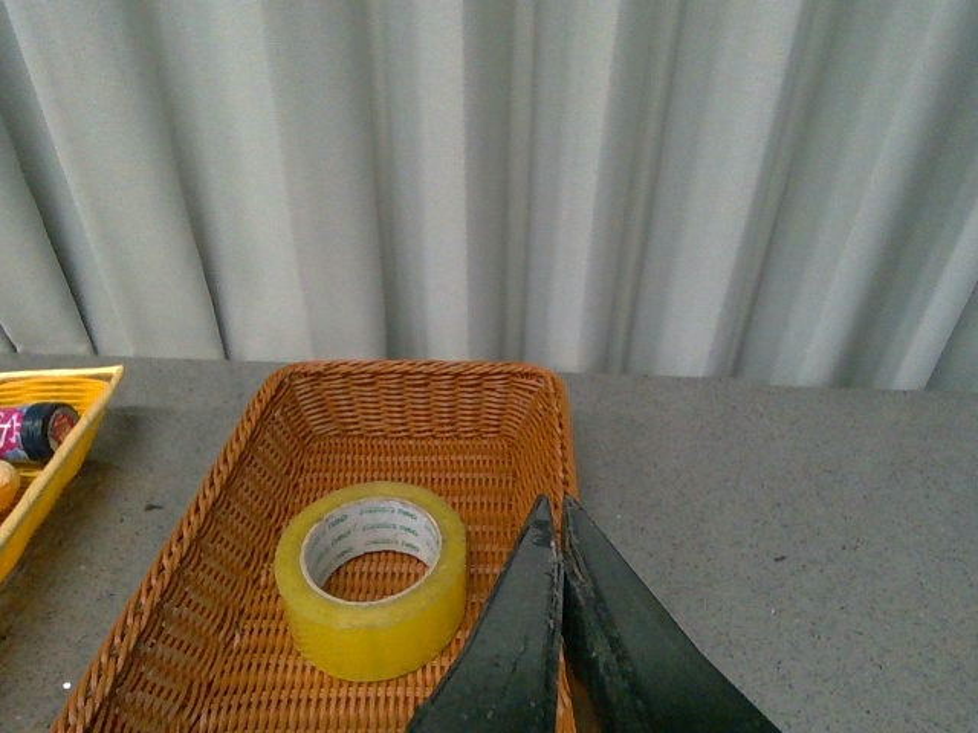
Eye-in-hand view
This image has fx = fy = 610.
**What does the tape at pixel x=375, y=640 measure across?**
Approximately 0.103 m.

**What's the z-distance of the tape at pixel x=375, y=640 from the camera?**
Approximately 0.317 m.

